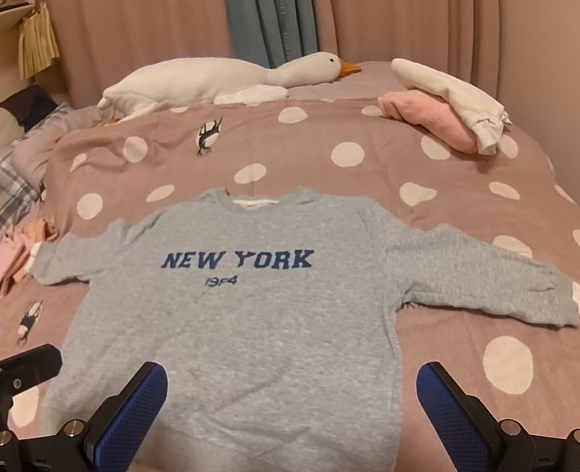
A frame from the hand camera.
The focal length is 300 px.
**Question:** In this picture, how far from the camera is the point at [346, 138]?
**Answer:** 23.5 inches

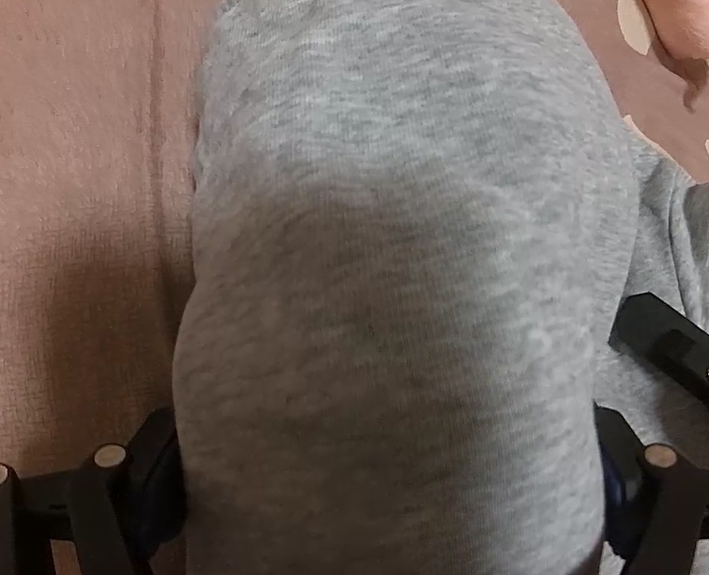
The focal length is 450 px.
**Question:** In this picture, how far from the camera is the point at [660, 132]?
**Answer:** 10.4 inches

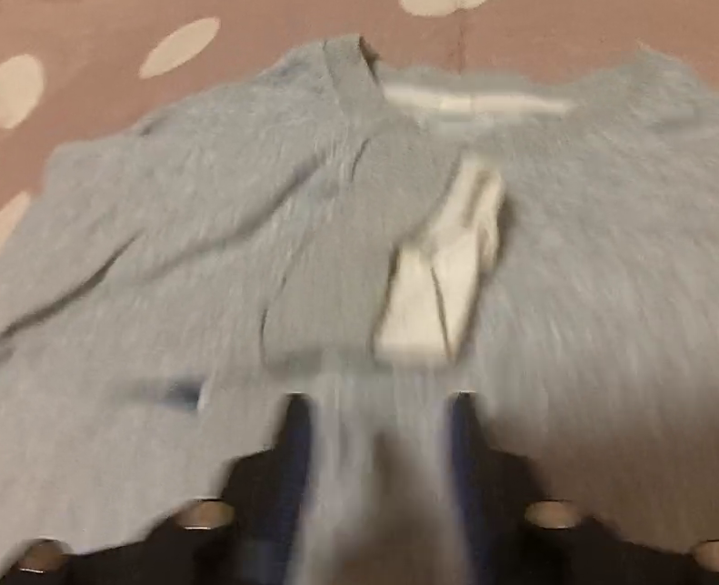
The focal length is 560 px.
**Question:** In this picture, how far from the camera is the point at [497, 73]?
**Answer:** 9.0 inches

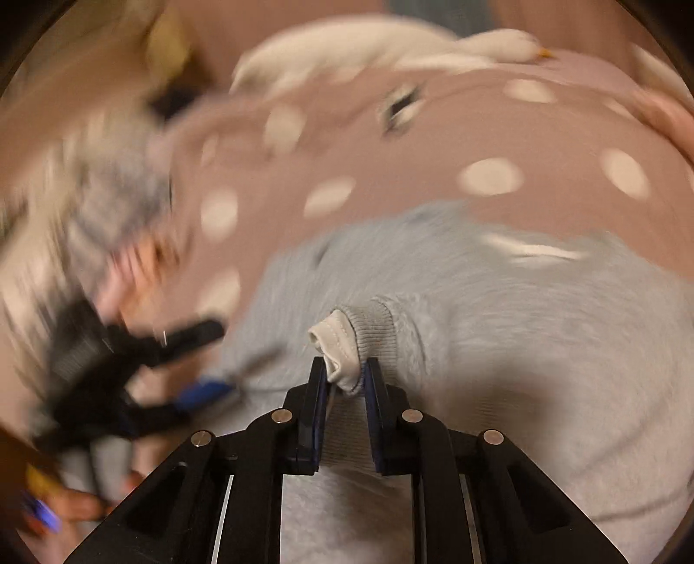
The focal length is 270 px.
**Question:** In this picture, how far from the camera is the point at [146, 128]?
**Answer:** 27.5 inches

